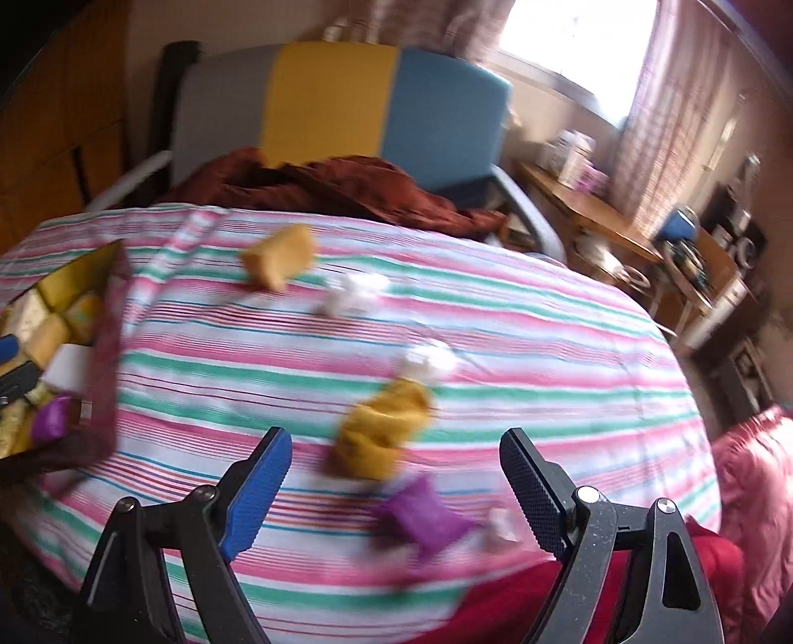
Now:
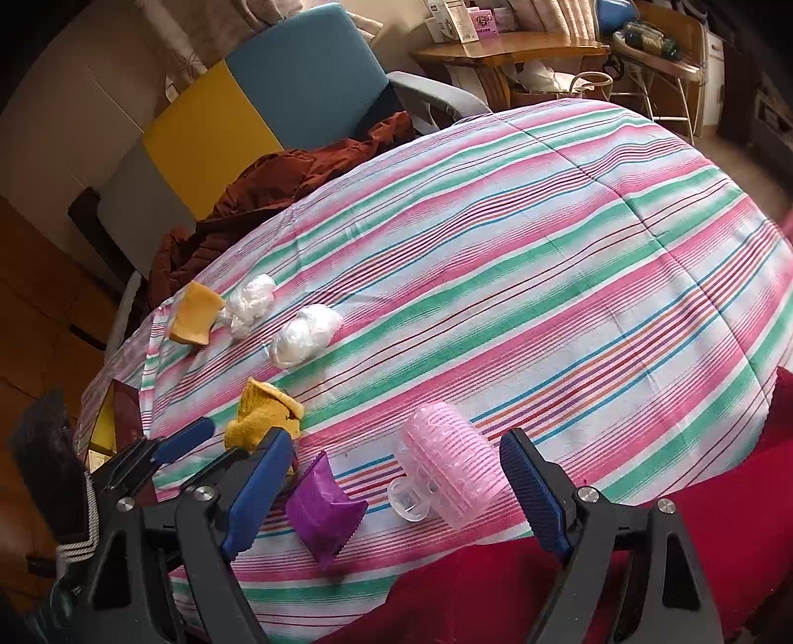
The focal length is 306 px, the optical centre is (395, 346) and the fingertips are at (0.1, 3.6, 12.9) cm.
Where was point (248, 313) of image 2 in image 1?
[354, 300]
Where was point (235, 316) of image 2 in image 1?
[347, 295]
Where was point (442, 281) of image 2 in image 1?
[527, 382]
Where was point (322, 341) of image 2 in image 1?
[440, 376]
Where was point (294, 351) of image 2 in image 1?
[426, 374]
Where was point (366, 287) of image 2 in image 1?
[473, 353]
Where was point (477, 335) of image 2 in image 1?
[541, 430]
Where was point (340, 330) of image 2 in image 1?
[447, 374]
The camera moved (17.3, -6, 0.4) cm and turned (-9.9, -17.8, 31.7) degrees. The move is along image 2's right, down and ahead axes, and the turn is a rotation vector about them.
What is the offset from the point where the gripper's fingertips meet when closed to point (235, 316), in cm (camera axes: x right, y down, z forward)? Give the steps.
Match in image 1: (347, 295)
Lens distortion: too large to triangulate
Estimated depth ≈ 28.8 cm
Right of the camera ≈ -16.7 cm
Down from the camera ≈ -3.2 cm
From the fingertips = (right, down, depth) - fingertips = (-16.7, -3.2, 28.8) - (0.1, 3.6, 12.9) = (-16.8, -6.8, 15.9) cm
Between the fingers? no
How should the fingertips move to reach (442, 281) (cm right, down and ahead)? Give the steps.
Match in image 1: (527, 382)
Lens distortion: too large to triangulate
Estimated depth ≈ 23.7 cm
Right of the camera ≈ 3.7 cm
Down from the camera ≈ -5.2 cm
From the fingertips = (right, down, depth) - fingertips = (3.7, -5.2, 23.7) - (0.1, 3.6, 12.9) = (3.6, -8.8, 10.8) cm
Between the fingers? no
